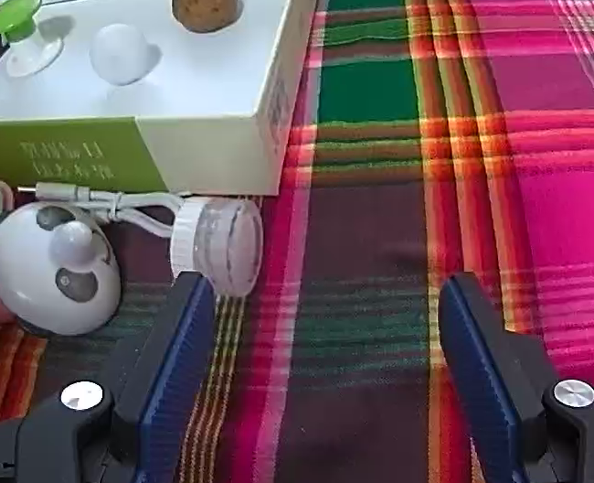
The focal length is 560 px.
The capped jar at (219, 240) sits 5.7 inches from the camera.
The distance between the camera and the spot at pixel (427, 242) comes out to 6.4 inches.
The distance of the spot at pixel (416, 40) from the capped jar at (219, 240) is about 5.1 inches.
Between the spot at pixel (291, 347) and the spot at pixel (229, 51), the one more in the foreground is the spot at pixel (291, 347).
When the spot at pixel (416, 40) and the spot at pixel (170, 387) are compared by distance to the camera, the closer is the spot at pixel (170, 387).
